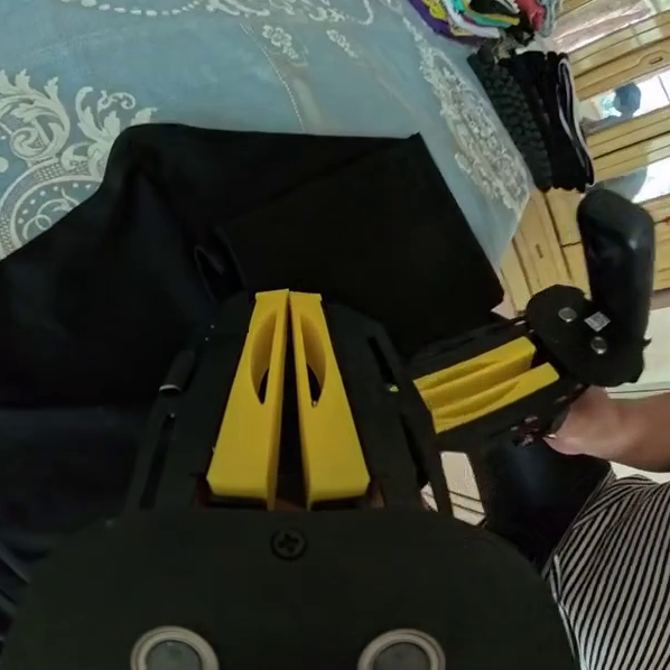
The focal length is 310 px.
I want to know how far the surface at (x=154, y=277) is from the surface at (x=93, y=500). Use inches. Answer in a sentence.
The distance of the surface at (x=154, y=277) from the surface at (x=93, y=500) is about 5 inches.
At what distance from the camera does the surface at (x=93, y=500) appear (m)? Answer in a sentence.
From the lens, the surface at (x=93, y=500) is about 0.11 meters away.
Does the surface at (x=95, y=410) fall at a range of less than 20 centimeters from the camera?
Yes.
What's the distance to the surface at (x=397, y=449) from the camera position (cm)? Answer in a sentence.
The range from the camera to the surface at (x=397, y=449) is 7 centimeters.
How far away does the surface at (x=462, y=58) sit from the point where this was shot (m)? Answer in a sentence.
In camera coordinates, the surface at (x=462, y=58) has a depth of 0.53 meters.
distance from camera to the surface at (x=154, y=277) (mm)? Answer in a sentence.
From where the picture was taken, the surface at (x=154, y=277) is about 140 millimeters away.
